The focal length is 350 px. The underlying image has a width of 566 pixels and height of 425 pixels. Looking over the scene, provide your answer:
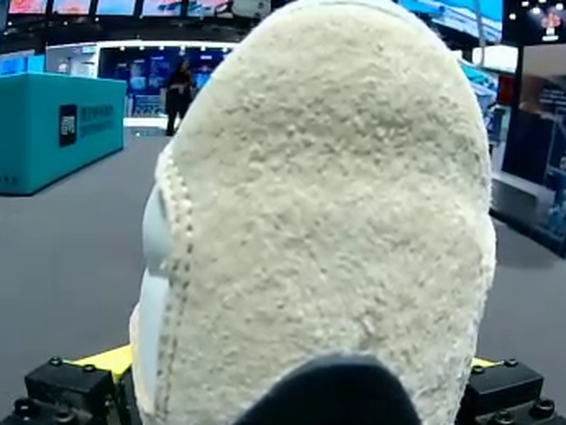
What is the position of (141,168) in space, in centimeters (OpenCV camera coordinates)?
(-21.5, -6.8, 49.6)

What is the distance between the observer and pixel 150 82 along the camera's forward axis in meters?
4.965

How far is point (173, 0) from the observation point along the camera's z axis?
4.510m

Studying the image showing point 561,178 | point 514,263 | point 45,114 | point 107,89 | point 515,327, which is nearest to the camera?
point 515,327

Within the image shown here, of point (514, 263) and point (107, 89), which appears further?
point (107, 89)

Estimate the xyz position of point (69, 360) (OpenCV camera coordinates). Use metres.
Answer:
(-0.095, 0.064, 0.123)

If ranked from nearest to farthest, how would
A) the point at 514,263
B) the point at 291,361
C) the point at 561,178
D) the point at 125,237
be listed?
the point at 291,361 < the point at 125,237 < the point at 514,263 < the point at 561,178

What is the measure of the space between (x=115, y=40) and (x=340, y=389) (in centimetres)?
600.3

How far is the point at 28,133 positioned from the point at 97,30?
18.963ft

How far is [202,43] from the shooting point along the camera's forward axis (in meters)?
4.916

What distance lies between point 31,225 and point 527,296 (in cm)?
41.8

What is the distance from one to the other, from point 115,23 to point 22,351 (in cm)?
597.4

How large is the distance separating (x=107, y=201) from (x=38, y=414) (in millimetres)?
320

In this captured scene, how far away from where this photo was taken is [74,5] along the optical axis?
13.778ft

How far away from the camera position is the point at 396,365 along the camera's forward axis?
0.048 meters

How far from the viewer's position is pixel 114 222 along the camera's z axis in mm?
281

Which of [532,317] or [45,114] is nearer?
[532,317]

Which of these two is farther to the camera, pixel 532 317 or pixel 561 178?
pixel 561 178

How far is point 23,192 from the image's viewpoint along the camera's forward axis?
1.040ft

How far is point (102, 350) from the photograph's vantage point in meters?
0.134

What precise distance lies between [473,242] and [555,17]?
4635 mm

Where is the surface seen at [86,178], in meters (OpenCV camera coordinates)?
(-0.265, -0.048, 0.413)

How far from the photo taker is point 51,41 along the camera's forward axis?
436.8 centimetres
